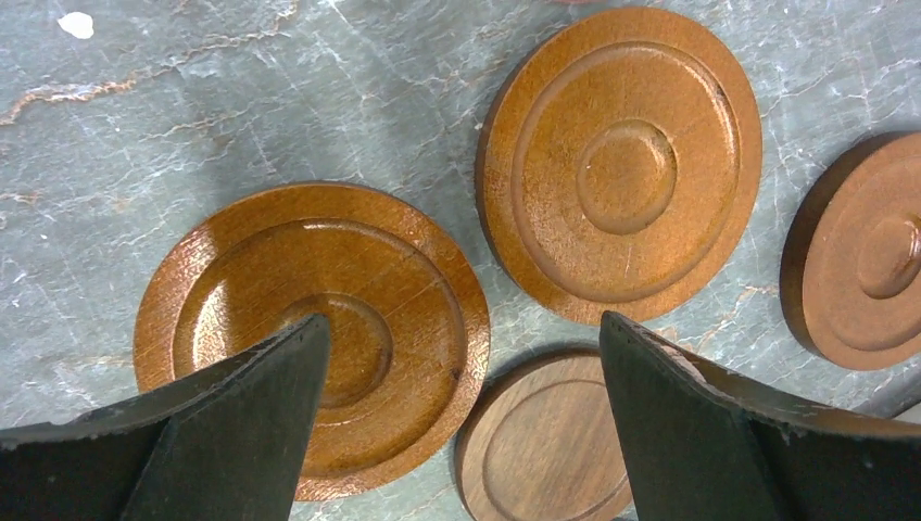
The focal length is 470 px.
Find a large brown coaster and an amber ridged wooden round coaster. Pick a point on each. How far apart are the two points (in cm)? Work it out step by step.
Large brown coaster: pixel (852, 252), depth ≈ 20.2 cm
Amber ridged wooden round coaster: pixel (324, 249), depth ≈ 14.4 cm
Difference in the image plane ≈ 21.1 cm
Depth difference = 20.2 − 14.4 = 5.8 cm
Straight-line distance = √(difference in the image plane² + depth difference²) = √(21.1² + 5.8²) = 21.9 cm
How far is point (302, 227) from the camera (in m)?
0.14
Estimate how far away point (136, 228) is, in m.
0.14
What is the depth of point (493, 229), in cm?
15.4
